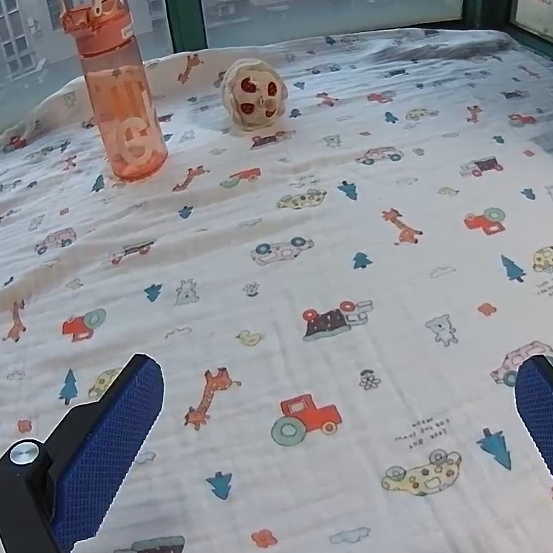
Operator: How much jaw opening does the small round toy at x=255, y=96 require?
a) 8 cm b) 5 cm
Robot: a
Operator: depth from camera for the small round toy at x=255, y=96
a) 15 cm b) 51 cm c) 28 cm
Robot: b
